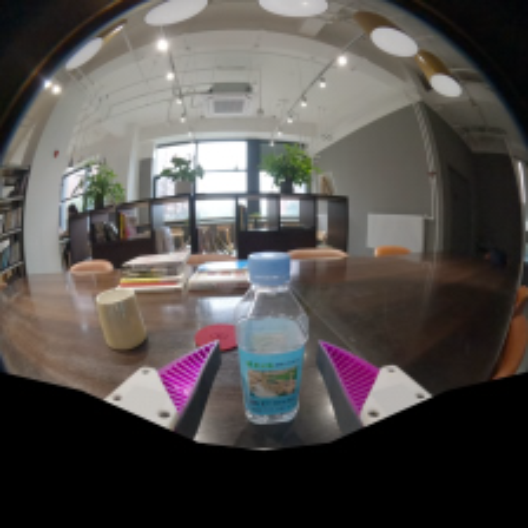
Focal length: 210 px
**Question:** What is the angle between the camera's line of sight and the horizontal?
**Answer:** 13 deg

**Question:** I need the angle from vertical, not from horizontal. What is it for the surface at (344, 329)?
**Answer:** 90 deg

